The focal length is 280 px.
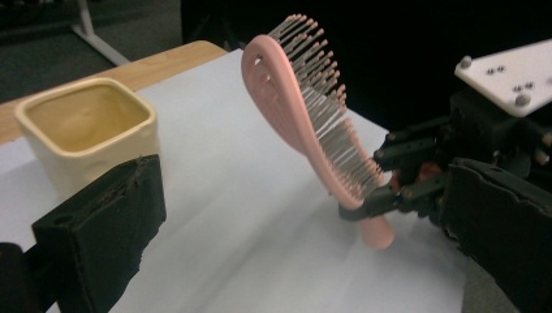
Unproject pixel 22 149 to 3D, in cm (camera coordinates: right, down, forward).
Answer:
(-28.5, -0.8, 31.5)

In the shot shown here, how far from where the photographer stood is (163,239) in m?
0.281

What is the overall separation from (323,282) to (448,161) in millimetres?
166

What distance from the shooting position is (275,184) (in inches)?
14.15

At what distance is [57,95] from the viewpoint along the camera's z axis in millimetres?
235

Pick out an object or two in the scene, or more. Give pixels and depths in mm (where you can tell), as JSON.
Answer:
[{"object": "brush", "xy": [306, 111]}, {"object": "cup", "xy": [87, 131], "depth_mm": 275}]

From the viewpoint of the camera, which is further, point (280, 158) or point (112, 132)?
point (280, 158)

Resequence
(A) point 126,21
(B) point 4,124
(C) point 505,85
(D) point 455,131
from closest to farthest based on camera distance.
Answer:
(C) point 505,85
(D) point 455,131
(B) point 4,124
(A) point 126,21

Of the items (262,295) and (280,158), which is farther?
(280,158)

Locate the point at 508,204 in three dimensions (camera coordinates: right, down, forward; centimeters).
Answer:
(5.6, 1.1, 6.7)

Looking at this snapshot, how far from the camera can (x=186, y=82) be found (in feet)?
1.516

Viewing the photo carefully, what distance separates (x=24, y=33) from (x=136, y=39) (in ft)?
1.740

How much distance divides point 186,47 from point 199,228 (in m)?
0.422

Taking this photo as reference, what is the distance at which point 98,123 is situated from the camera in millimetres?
279

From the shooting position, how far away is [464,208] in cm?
8.0

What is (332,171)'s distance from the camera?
0.148 m

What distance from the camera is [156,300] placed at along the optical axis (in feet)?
0.799

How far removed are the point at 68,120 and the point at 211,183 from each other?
154 mm
